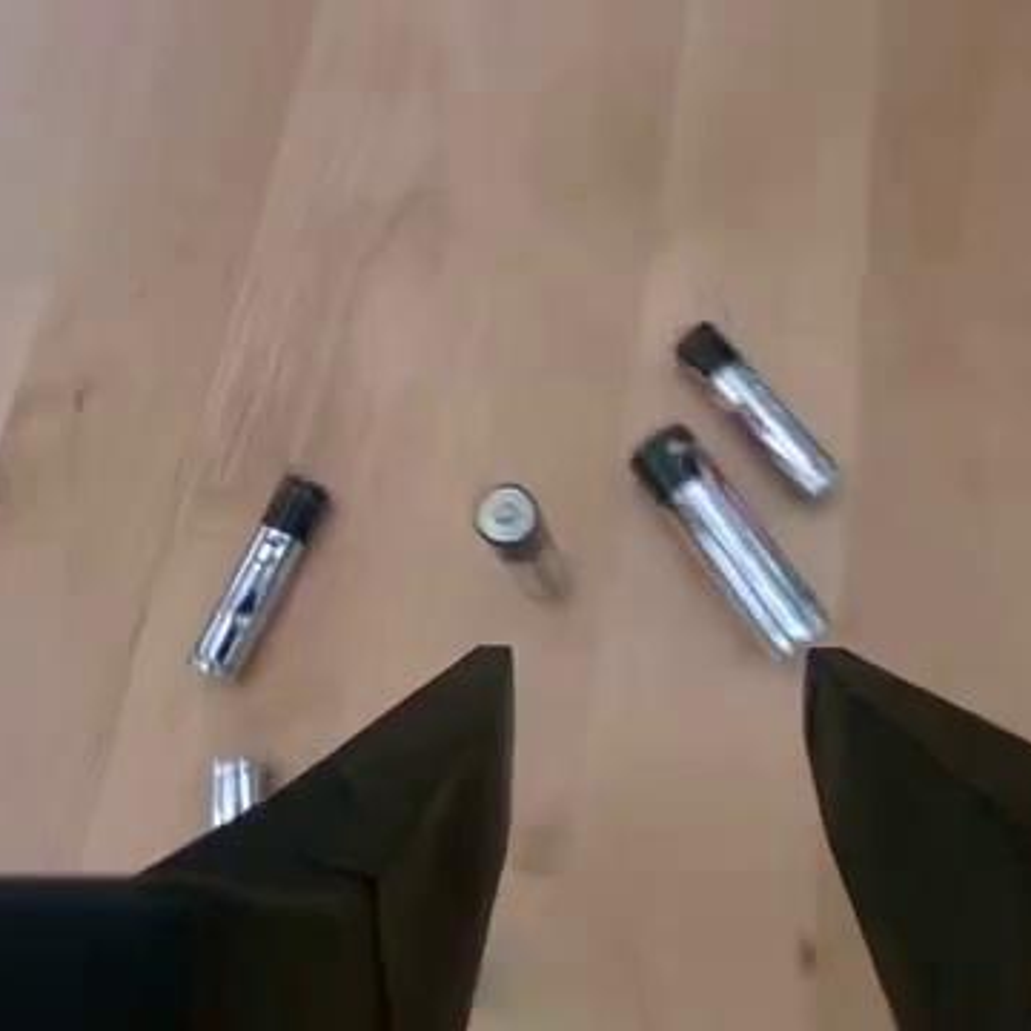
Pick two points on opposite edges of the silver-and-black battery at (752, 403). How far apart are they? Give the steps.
Physical size ~ 4.4 cm
Endpoints: (685, 333), (833, 489)
Size in pixels = sqrt((833 - 685)**2 + (489 - 333)**2) = 215 px
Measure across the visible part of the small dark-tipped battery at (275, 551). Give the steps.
Physical size ~ 4.2 cm
Endpoints: (212, 673), (311, 483)
Size in pixels = sqrt((311 - 212)**2 + (673 - 483)**2) = 214 px
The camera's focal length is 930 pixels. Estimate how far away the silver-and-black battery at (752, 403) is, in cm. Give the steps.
Distance = focal length * physical size / size in pixels = 930 * 4.4 / 215 = 19.0 cm
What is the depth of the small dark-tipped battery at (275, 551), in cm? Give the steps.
Distance = focal length * physical size / size in pixels = 930 * 4.2 / 214 = 18.3 cm
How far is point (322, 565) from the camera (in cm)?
19.3
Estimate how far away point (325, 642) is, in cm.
18.8
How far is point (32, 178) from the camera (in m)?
0.23
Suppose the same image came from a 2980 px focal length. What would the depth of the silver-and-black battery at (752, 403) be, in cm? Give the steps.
Distance = focal length * physical size / size in pixels = 2980 * 4.4 / 215 = 61.0 cm
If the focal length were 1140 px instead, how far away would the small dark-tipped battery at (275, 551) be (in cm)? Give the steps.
Distance = focal length * physical size / size in pixels = 1140 * 4.2 / 214 = 22.4 cm
